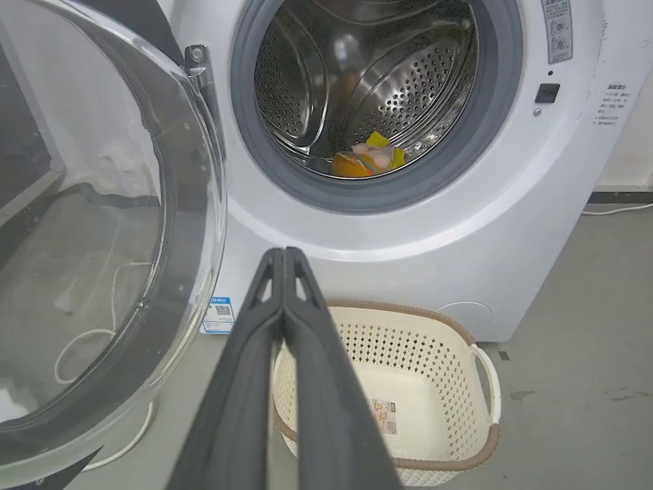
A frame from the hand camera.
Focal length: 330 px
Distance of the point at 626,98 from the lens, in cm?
The camera is 39.5cm from the point at 626,98.

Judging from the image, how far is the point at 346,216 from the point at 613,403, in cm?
My estimate is 58.5cm.

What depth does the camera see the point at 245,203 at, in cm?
Close to 49.7cm.

